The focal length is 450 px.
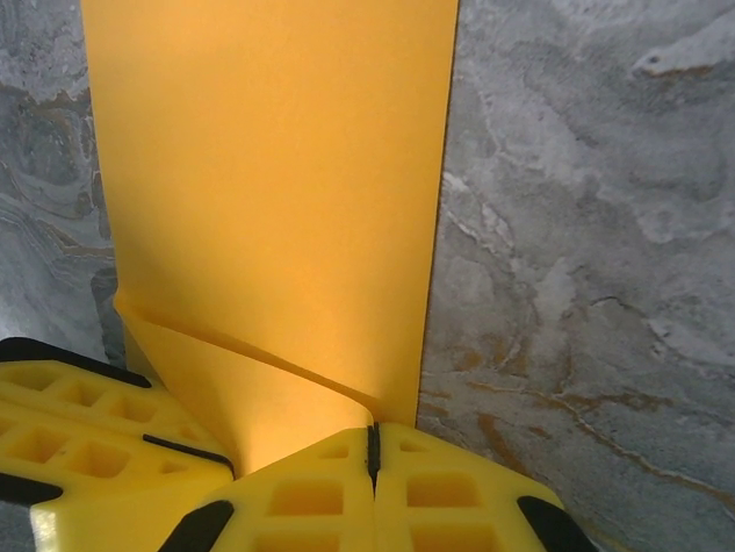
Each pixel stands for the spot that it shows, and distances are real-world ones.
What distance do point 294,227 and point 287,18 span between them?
0.127 feet

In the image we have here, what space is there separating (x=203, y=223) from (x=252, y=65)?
0.037 metres

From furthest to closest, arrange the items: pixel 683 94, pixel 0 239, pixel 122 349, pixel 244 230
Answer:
pixel 0 239, pixel 122 349, pixel 244 230, pixel 683 94

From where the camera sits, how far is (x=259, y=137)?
0.092 m

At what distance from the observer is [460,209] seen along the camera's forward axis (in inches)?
2.97

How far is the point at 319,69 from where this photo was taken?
8.2 centimetres

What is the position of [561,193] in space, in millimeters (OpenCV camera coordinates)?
(29, -12, 67)

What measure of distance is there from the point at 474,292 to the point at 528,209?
1.7 centimetres

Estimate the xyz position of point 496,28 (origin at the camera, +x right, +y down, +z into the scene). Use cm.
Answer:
(1.9, -3.6, 6.6)

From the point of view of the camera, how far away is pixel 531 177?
0.069 m

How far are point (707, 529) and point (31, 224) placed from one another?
18.9 centimetres

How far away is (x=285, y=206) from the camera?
93 mm

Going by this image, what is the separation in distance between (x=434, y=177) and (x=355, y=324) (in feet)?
0.109

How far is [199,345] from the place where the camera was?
0.117 m

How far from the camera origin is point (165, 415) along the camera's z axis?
116 mm

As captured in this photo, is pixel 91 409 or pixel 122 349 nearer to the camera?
pixel 91 409

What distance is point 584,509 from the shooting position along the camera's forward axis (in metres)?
0.077

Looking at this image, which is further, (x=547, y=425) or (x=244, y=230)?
(x=244, y=230)

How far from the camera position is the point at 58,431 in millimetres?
95

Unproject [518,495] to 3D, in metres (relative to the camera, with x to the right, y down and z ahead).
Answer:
(0.021, 0.031, 0.063)

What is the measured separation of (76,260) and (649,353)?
15.2cm

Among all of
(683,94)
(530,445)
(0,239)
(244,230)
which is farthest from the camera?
(0,239)

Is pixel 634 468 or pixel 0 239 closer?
pixel 634 468
